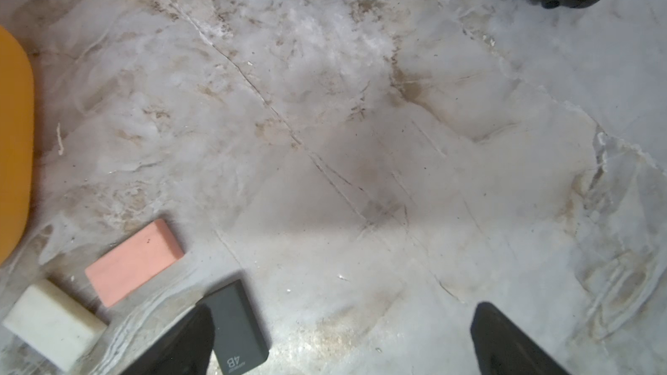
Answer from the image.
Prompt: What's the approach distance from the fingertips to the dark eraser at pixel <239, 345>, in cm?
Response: 3.5 cm

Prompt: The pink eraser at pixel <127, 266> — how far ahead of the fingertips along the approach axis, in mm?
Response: 53 mm

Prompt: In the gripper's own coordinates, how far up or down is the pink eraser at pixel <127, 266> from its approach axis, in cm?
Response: 3.4 cm down

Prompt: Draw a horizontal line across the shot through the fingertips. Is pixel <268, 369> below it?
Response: yes

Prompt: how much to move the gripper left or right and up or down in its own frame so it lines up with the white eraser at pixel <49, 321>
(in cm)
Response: 16.0 cm to the left, then 5.4 cm down

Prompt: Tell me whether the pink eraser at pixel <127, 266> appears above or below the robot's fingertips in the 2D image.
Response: above

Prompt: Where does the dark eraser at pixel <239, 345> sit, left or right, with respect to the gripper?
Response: left

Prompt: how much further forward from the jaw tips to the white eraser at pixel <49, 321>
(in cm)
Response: 3.6 cm

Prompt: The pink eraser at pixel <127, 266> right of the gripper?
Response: no

